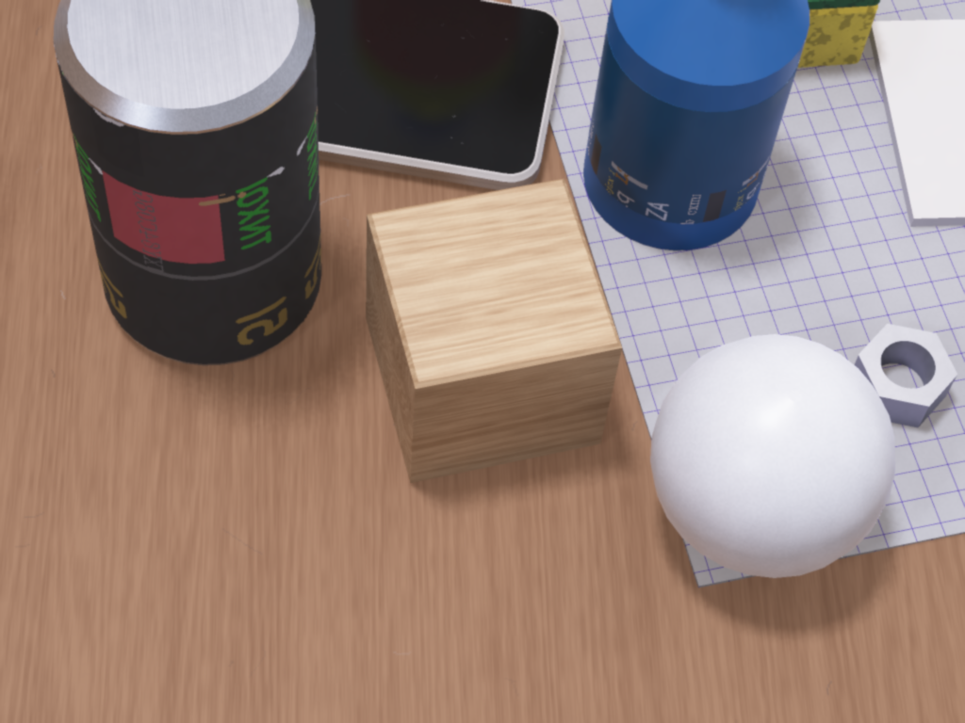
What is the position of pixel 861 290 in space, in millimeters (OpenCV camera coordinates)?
(118, -22, 614)

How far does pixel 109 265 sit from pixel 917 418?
9.43 inches

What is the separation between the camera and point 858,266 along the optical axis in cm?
61.8

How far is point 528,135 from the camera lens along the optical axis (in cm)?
62.7

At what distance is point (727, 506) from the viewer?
51.7cm

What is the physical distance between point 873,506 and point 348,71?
0.23 metres

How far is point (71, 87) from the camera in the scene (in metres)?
0.49

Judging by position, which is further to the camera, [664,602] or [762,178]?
[762,178]

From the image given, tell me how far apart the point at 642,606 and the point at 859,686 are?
64mm

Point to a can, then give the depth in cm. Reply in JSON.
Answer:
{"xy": [198, 167], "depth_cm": 49.9}

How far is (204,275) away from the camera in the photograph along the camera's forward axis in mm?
542

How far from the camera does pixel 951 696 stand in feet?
1.80

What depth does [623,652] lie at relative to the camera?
55.0 cm

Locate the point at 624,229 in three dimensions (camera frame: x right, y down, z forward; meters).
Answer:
(0.044, -0.041, 0.616)

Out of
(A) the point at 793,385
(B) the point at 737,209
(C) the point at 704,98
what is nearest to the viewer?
(A) the point at 793,385

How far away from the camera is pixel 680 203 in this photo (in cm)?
59.5

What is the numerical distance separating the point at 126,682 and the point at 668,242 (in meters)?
0.21

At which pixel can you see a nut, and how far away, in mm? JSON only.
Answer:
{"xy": [918, 359], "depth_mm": 594}

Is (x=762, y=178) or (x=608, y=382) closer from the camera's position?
(x=608, y=382)
